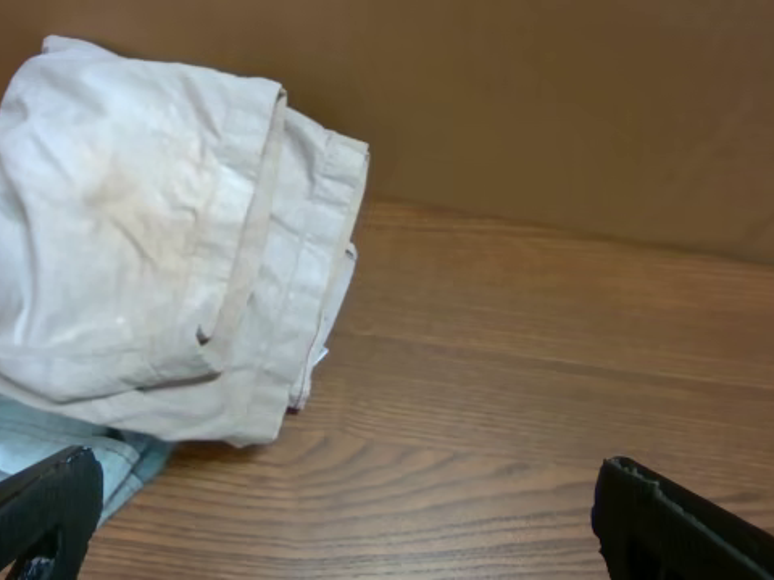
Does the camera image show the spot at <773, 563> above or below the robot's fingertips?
Below.
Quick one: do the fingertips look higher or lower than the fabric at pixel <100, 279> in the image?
Lower.
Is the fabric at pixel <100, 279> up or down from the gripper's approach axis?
Down.
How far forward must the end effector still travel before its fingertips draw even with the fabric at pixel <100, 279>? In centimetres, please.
Approximately 20.8 centimetres.
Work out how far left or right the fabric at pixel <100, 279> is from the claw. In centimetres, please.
14.7 centimetres left.
